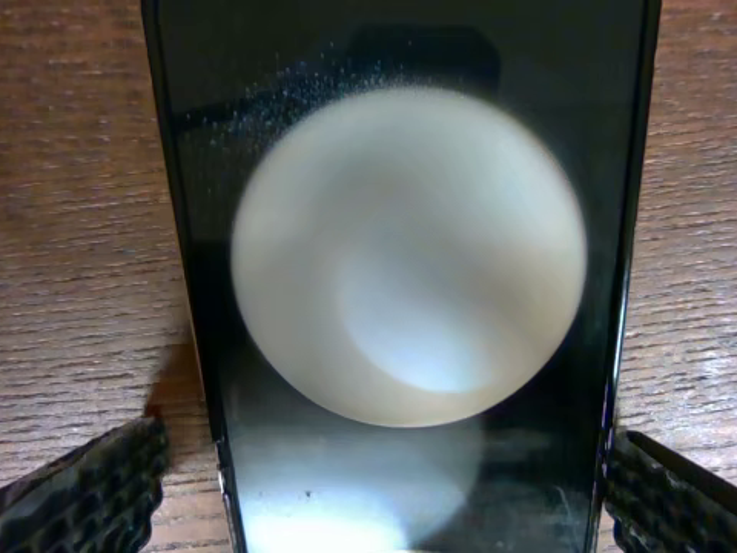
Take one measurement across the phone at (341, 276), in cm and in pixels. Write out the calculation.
Physical size ≈ 7.7 cm
Edge pixels: (186, 276), (627, 276)
Size in the image = 627 - 186 = 441 px
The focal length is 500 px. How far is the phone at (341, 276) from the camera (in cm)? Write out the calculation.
Distance = focal length × physical size / size in the image = 500 × 7.7 / 441 = 8.7 cm
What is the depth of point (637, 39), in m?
0.077
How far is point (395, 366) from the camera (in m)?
0.087
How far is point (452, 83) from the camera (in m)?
0.077
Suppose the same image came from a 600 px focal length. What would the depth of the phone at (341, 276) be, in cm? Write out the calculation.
Distance = focal length × physical size / size in the image = 600 × 7.7 / 441 = 10.5 cm
